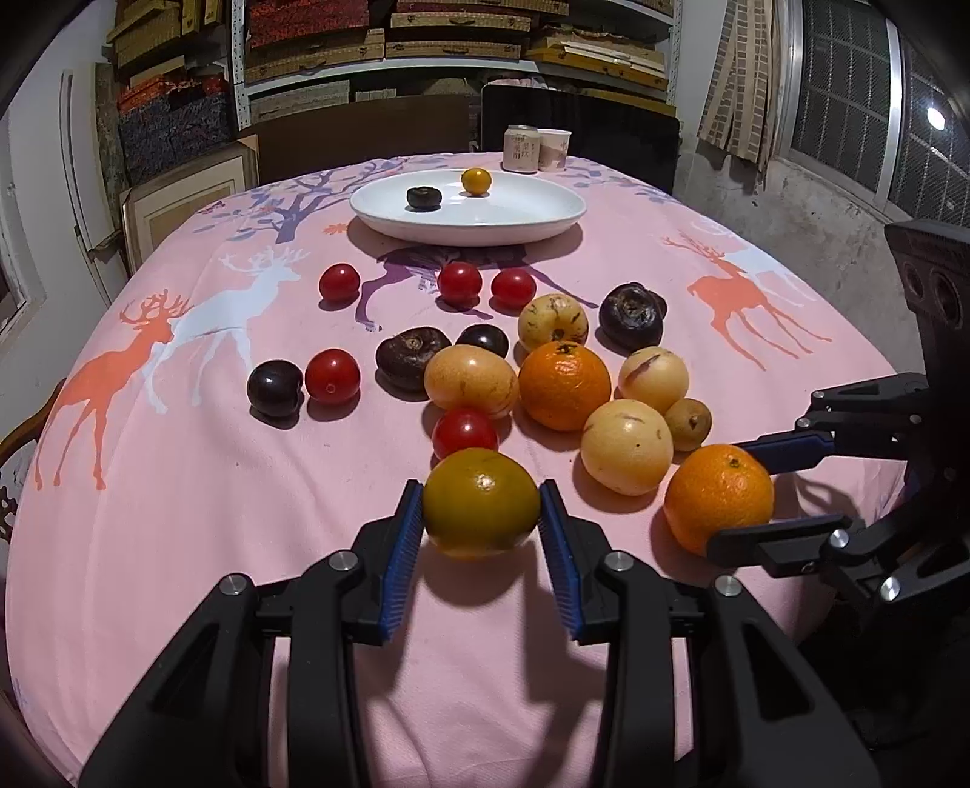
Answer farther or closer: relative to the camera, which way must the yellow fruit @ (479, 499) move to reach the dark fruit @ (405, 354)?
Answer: Farther
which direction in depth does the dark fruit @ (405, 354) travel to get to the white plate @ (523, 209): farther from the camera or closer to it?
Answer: Farther
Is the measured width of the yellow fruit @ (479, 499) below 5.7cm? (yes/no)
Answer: Yes
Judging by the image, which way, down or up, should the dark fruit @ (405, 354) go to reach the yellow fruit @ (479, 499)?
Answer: Down
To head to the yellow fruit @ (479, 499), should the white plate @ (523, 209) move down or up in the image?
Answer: Down
